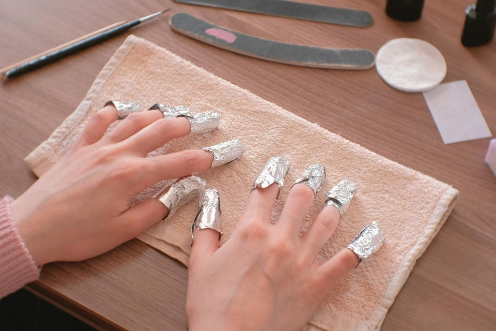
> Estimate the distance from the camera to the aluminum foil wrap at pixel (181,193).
~0.491 m
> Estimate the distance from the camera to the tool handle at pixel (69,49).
~0.573 m
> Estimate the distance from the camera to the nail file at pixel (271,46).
~0.576 m
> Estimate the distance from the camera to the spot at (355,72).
~0.563 m
